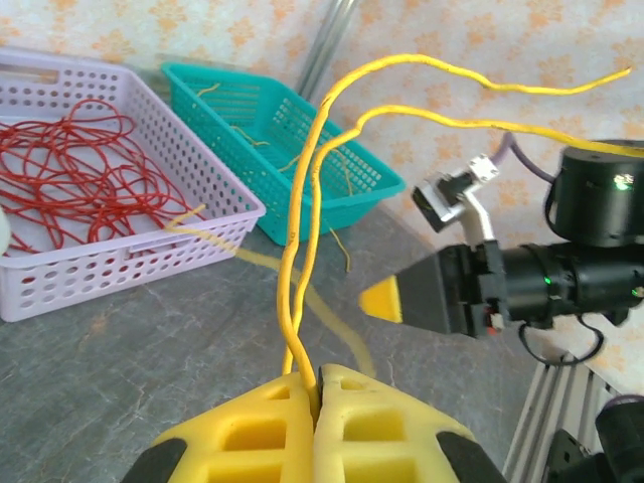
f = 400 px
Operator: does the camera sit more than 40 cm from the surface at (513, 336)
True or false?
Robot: true
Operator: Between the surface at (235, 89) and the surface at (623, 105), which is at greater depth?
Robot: the surface at (235, 89)
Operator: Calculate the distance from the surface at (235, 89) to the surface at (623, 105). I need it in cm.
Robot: ~60.4 cm
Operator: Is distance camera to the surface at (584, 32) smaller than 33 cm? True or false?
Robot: false
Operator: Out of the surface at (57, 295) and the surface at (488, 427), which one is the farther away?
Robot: the surface at (488, 427)
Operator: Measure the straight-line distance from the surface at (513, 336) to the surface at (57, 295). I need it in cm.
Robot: ~62.9 cm
